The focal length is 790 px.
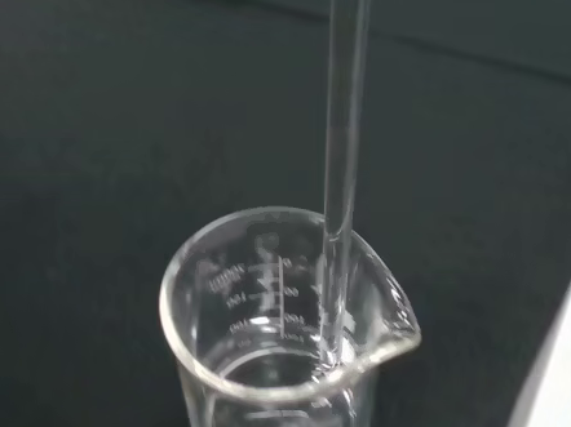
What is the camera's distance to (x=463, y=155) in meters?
0.396

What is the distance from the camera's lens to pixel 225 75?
441 mm

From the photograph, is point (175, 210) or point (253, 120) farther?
point (253, 120)

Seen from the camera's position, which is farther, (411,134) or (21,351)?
(411,134)

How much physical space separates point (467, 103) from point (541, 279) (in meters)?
0.115

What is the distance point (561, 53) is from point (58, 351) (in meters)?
0.312

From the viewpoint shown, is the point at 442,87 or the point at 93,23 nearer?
the point at 442,87

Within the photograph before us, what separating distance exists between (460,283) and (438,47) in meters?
0.166

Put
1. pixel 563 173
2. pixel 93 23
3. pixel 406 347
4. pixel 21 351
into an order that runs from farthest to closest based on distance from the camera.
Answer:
pixel 93 23 → pixel 563 173 → pixel 21 351 → pixel 406 347

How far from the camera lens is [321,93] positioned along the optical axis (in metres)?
0.429

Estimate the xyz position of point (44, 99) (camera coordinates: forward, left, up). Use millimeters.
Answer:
(429, 133, 63)

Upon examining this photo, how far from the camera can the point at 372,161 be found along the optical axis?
394 millimetres

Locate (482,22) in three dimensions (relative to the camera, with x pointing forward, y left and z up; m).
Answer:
(0.468, -0.115, 0.112)

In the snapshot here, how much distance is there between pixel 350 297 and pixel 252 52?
235 mm

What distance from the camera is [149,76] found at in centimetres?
44.1

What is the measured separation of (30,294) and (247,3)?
0.236 metres

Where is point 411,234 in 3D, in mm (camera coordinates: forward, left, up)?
(364, -57, -9)

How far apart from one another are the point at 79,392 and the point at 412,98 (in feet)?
0.753

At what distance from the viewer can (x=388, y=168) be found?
39.2cm

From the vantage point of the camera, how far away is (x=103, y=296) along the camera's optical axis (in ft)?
1.126

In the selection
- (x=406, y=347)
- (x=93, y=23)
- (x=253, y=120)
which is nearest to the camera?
(x=406, y=347)

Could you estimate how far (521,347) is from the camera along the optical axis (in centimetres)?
32.5

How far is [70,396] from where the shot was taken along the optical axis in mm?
312
